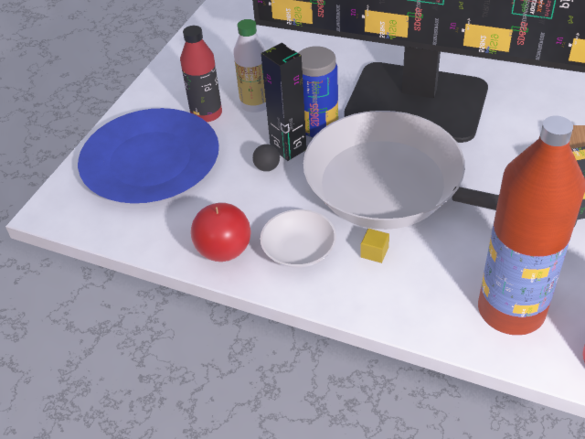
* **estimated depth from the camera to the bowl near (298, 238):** 3.7 ft
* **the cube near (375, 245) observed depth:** 3.5 ft
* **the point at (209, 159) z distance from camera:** 4.0 ft
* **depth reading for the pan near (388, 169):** 4.0 ft
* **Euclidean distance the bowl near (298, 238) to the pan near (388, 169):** 0.6 ft
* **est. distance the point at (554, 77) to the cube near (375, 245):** 1.7 ft
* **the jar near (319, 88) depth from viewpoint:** 3.9 ft
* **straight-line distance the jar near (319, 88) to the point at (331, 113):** 0.2 ft
